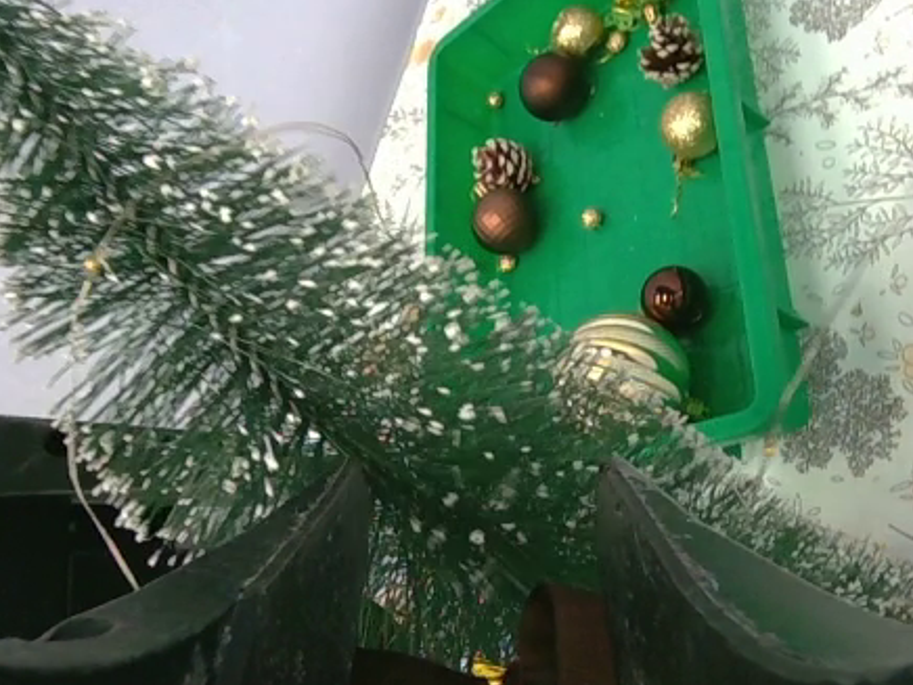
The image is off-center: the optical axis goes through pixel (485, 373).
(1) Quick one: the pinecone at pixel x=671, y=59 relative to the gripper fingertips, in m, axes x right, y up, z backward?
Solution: (0.114, 0.209, -0.346)
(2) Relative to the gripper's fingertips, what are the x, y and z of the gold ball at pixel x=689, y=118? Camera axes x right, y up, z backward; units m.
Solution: (0.118, 0.165, -0.317)
